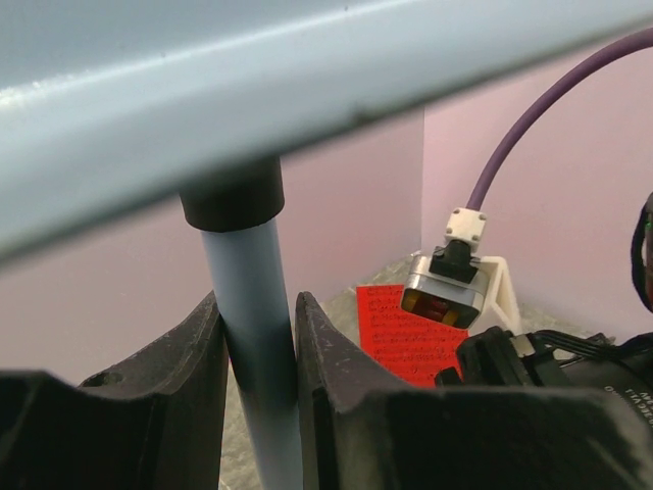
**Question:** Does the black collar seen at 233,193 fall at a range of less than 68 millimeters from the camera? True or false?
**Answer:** False.

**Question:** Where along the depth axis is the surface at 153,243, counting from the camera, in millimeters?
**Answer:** 538 millimeters, roughly.

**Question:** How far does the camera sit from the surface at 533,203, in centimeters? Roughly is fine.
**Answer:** Roughly 71 centimeters from the viewpoint.

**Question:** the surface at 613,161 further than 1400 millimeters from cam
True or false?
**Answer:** False.

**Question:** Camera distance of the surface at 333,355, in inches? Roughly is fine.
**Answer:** 4 inches from the camera.

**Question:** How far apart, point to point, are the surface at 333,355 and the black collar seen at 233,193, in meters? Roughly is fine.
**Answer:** approx 0.04 meters

